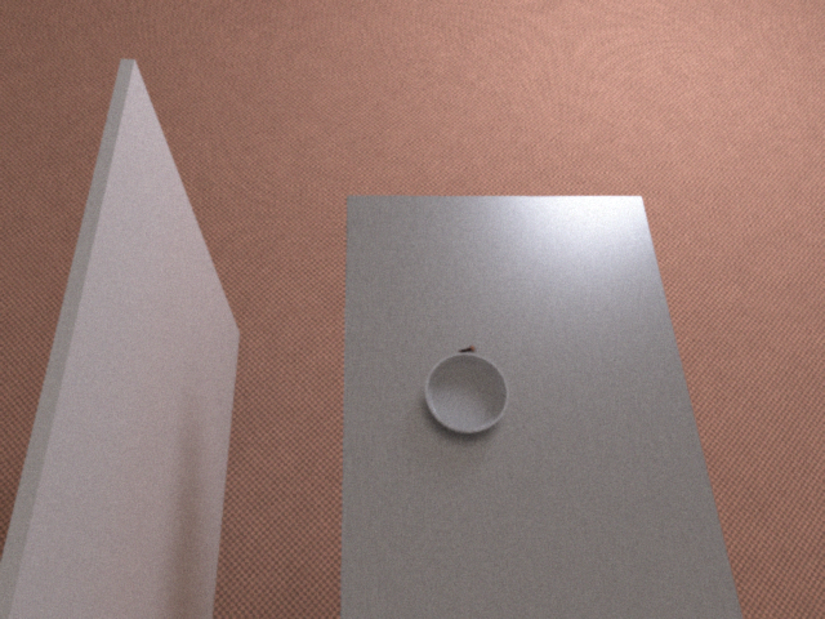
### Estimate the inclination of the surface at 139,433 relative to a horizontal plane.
approximately 90 deg

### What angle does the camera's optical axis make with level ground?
approximately 61 deg

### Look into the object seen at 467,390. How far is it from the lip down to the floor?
approximately 2.8 cm

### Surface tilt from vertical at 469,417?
approximately 90 deg

